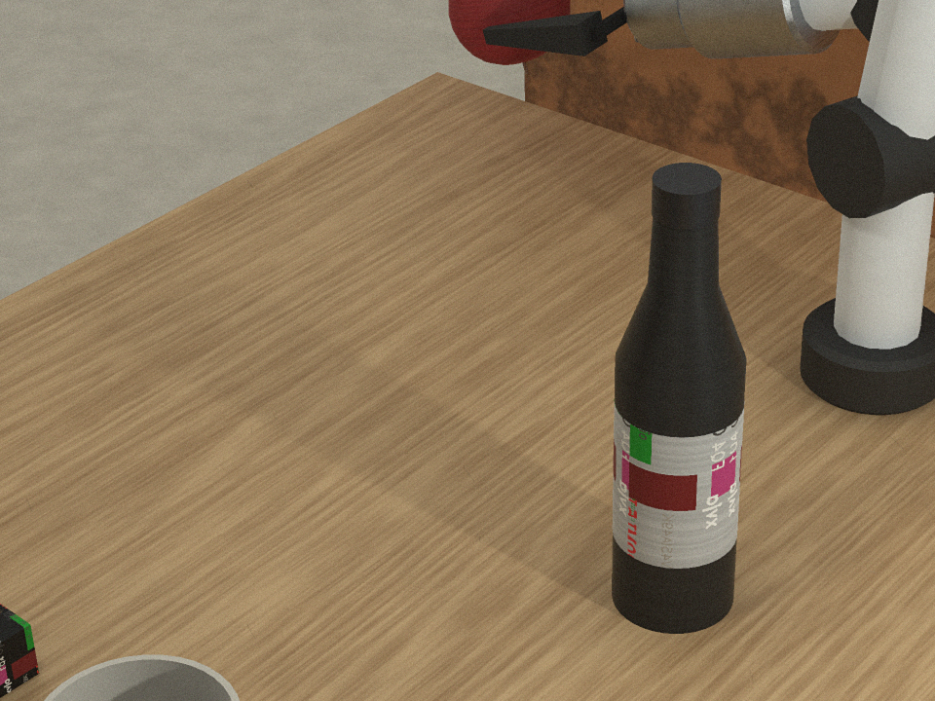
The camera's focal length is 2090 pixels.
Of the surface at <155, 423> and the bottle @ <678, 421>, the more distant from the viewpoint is the surface at <155, 423>.
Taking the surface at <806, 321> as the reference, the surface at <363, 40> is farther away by 240.0 cm.
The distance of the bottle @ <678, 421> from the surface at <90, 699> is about 28.8 cm.
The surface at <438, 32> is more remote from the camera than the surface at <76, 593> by 255.6 cm.
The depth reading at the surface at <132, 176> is 317.8 cm.
